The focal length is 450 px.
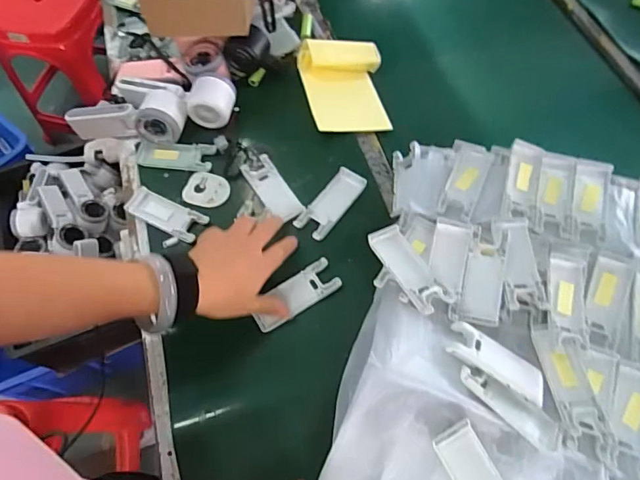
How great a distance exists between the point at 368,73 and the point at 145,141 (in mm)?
353

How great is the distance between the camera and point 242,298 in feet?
1.495

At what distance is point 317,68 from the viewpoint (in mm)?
674

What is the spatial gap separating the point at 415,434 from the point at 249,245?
0.246 m

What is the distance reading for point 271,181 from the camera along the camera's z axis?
0.603 metres

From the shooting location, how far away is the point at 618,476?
0.417 m

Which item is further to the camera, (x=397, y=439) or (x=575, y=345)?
(x=575, y=345)

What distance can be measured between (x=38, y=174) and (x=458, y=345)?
1076mm

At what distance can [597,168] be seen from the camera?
1.752 feet

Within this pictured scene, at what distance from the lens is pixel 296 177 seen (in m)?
0.608

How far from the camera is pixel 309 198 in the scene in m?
0.588

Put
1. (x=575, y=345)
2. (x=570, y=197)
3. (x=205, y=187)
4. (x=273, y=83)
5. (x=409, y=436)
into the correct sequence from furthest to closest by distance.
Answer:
(x=273, y=83) → (x=205, y=187) → (x=570, y=197) → (x=575, y=345) → (x=409, y=436)

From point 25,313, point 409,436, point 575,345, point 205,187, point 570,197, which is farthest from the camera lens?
point 205,187

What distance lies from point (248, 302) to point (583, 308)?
1.153 ft

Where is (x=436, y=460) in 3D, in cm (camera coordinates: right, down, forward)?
(10.3, 19.4, 39.8)

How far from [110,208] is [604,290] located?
0.934 metres

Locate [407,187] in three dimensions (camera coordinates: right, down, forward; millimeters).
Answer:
(109, -65, 560)

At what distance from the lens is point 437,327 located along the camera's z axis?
461mm

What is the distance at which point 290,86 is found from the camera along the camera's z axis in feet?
2.235

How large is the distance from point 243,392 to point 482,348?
10.44 inches

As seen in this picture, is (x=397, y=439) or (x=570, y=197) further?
(x=570, y=197)

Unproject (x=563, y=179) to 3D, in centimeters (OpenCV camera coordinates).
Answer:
(29.0, -7.2, 53.9)

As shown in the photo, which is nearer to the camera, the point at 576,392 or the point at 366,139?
the point at 576,392
